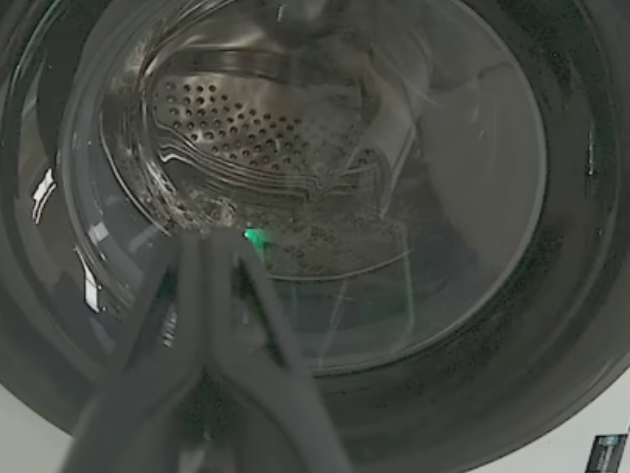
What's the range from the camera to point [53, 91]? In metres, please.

Close to 0.407 m.

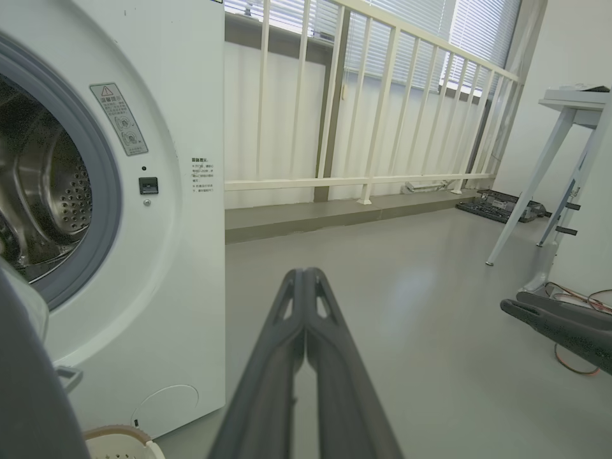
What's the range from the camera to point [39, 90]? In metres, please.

Close to 0.294 m.

